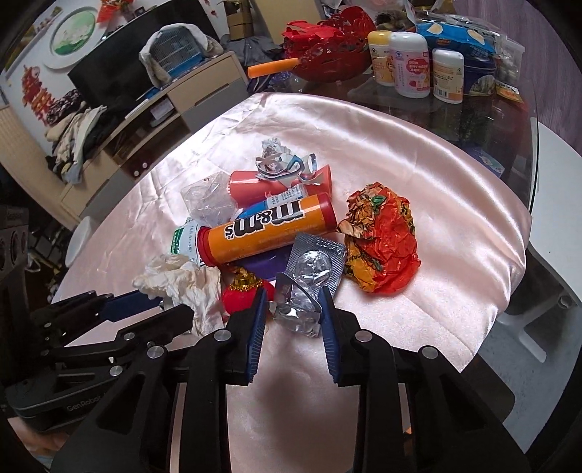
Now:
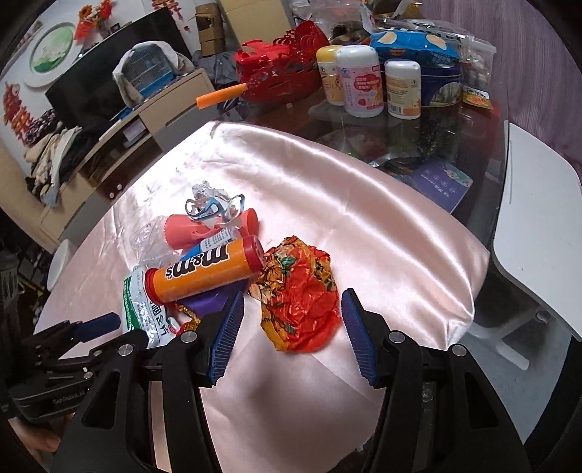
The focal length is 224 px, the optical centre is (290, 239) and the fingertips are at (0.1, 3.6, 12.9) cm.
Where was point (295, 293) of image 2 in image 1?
[385, 230]
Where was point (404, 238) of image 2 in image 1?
[468, 195]
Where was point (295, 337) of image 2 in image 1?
[382, 275]
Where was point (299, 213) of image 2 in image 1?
[372, 170]
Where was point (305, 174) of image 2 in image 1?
[372, 137]
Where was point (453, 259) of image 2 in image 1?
[508, 215]
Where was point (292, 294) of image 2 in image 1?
[382, 231]
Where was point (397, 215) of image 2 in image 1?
[461, 175]
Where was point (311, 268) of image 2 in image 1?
[398, 208]
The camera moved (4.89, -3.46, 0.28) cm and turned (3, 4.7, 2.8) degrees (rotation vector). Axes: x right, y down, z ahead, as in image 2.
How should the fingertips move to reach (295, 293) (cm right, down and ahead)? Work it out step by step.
Match in image 1: (385, 230)
Lens distortion: too large to triangulate
Depth by eye: about 12.5 cm
Right of the camera = (x - centre x) * depth / focal length = (295 - 290) * 12.5 / 224 = 0.3 cm
Down from the camera = (y - centre y) * depth / focal length = (293 - 239) * 12.5 / 224 = 3.0 cm
Offset = (right, down, depth) - fingertips = (0.3, 3.0, 12.5) - (0.1, 3.6, 12.9) = (0.2, -0.6, -0.4) cm
Between the fingers? yes
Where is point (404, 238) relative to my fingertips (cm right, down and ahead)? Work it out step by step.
Match in image 1: (468, 195)
Lens distortion: too large to triangulate
Depth by eye: about 14.8 cm
Right of the camera: about 8.3 cm
Down from the camera: about -0.1 cm
Offset = (right, down, depth) - fingertips = (8.3, -0.1, 14.8) - (0.1, 3.6, 12.9) = (8.2, -3.7, 1.9) cm
Between the fingers? no
